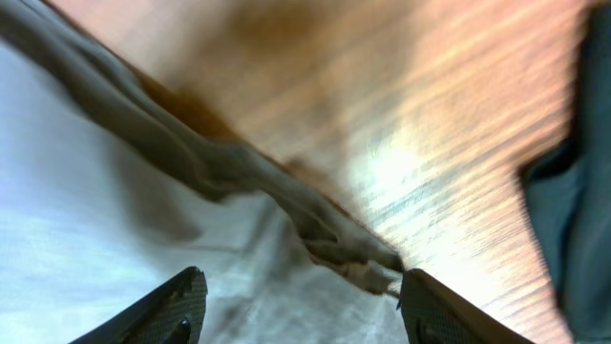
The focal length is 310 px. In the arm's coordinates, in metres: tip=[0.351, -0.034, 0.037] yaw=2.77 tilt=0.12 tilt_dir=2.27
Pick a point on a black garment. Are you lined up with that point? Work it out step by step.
Black garment: at (567, 177)
Spot straight below the gripper: (292, 208)
Gap right in the image ≈ 0.109 m
Gap up in the image ≈ 0.016 m
Image right, in the arm's axes = (cos(yaw), sin(yaw)) = (cos(2.77), sin(2.77)) = (-0.932, 0.363)
Image up, in the arm's axes = (-sin(yaw), cos(yaw)) = (-0.363, -0.932)
Move = gap right × image right + gap up × image up = 0.109 × (-0.932, 0.363) + 0.016 × (-0.363, -0.932) = (-0.107, 0.025) m
Goal = tip + move = (0.351, -0.034) + (-0.107, 0.025) = (0.244, -0.009) m
Distance to move = √((-0.107)² + 0.025²) = 0.110 m
Lined up (within 0.02 m)? 0.110 ≥ 0.02, so no
